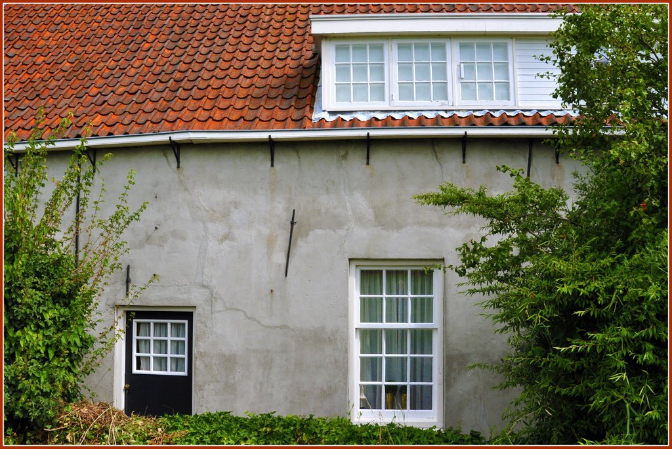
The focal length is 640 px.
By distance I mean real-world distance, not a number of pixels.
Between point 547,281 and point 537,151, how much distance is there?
130 inches

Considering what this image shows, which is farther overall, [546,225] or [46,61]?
[46,61]

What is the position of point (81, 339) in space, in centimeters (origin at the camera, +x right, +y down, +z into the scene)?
(-281, 126, 702)

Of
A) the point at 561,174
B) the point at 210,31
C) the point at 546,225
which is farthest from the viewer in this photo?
the point at 210,31

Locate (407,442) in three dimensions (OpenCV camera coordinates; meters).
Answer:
(0.79, 2.41, 7.03)

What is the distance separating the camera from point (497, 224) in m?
6.68

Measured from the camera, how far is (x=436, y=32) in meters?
8.73

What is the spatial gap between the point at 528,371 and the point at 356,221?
3283 mm

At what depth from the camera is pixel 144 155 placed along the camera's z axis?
8.94 meters

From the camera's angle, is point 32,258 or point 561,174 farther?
point 561,174

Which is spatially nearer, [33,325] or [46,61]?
[33,325]

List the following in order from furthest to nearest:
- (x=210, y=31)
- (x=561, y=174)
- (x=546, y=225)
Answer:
1. (x=210, y=31)
2. (x=561, y=174)
3. (x=546, y=225)

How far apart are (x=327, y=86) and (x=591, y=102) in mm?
3678

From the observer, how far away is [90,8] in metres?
12.0

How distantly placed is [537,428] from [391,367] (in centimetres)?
284

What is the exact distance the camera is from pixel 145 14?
37.9 feet

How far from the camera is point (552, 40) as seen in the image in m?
8.88

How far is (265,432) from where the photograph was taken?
24.6 ft

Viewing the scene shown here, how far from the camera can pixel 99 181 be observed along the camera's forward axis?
29.6 feet

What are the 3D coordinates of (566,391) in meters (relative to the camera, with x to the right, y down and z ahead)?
(1.96, 1.42, 5.40)

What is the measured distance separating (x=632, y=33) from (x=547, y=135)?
2.09 meters

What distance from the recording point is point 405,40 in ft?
29.4

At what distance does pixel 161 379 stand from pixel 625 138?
6577mm
